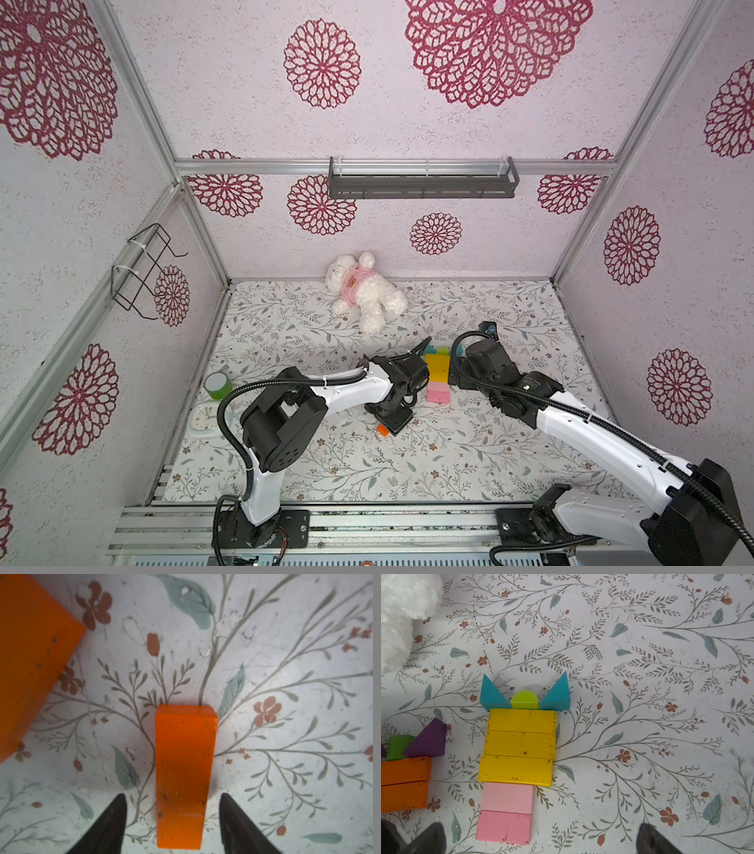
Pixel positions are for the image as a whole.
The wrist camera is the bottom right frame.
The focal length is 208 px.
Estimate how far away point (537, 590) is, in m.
0.367
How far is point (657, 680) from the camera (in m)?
0.290
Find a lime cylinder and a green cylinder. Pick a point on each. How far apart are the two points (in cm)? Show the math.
Lime cylinder: at (524, 699), depth ≈ 26.6 cm
Green cylinder: at (400, 745), depth ≈ 27.5 cm
Difference across the image ≈ 17.6 cm
Depth difference = 27.5 - 26.6 = 0.9 cm
Distance = √(difference across the image² + depth difference²) = √(17.6² + 0.9²) = 17.6 cm
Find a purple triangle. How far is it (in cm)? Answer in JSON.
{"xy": [427, 739], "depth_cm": 26.0}
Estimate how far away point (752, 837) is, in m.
0.221
